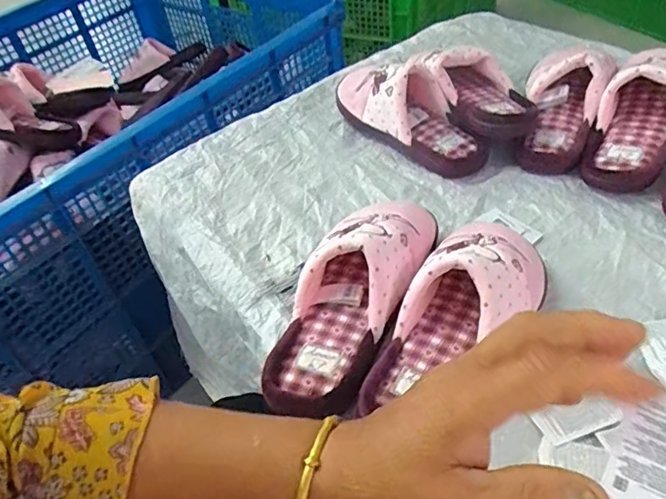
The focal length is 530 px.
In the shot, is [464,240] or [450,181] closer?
[464,240]

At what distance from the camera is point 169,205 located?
0.612 meters

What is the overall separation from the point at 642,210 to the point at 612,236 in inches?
2.35

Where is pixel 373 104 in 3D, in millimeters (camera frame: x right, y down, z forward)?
(50, -178, 654)

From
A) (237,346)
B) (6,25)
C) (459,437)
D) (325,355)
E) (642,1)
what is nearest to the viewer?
(459,437)

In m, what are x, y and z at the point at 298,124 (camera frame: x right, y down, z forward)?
(-0.046, -0.168, 0.714)

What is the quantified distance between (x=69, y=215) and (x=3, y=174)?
15.7cm

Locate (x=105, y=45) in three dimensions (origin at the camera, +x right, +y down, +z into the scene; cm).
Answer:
(-57.9, -51.9, 135.1)

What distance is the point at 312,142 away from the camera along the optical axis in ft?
2.244

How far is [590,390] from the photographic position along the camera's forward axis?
224 mm

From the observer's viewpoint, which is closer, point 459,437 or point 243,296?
point 459,437

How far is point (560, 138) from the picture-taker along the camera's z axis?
0.605 meters

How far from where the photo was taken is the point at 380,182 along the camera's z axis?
2.014ft

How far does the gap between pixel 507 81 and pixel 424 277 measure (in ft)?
1.154

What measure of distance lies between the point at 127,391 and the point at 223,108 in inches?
25.84

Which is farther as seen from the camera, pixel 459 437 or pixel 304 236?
pixel 304 236

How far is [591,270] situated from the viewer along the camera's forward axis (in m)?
0.495

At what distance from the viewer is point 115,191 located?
0.762 meters

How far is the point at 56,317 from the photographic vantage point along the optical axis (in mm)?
757

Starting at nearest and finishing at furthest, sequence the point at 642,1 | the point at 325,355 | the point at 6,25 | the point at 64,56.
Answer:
the point at 325,355 → the point at 6,25 → the point at 64,56 → the point at 642,1

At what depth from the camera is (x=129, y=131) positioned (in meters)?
0.722

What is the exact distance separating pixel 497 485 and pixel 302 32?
865 mm

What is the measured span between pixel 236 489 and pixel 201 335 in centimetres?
37.6
